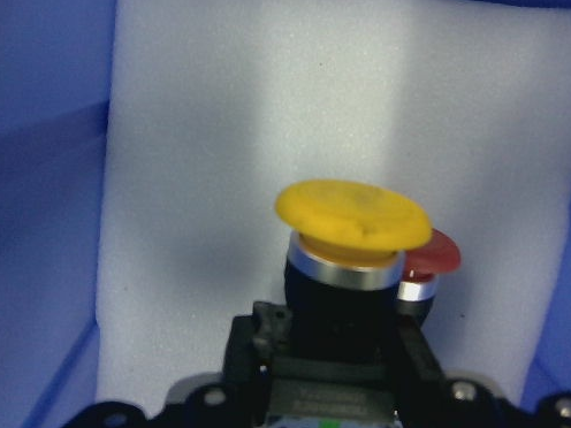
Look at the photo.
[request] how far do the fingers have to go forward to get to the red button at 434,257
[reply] Close to 1.8 cm.
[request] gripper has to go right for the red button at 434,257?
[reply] Yes
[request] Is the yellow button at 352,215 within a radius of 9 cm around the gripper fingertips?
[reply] Yes
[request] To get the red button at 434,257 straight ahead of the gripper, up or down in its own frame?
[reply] Move up.
